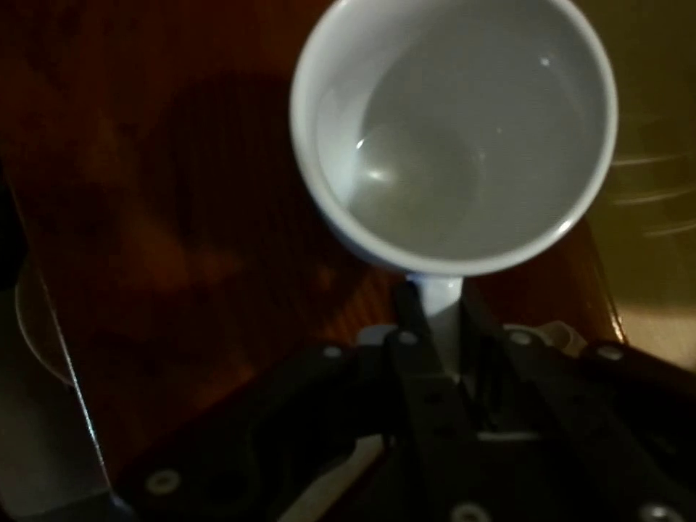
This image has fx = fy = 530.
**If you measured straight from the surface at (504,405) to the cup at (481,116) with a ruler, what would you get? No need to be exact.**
about 4 inches

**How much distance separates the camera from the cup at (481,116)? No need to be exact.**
about 7 inches

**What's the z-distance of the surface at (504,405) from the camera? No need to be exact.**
about 5 inches

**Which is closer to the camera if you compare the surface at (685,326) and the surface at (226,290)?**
the surface at (226,290)

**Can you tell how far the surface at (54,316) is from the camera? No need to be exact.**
about 11 inches

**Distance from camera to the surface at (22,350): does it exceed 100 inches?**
nope

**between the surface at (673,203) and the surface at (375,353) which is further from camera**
the surface at (673,203)

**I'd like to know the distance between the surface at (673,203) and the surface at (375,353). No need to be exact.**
about 13 inches

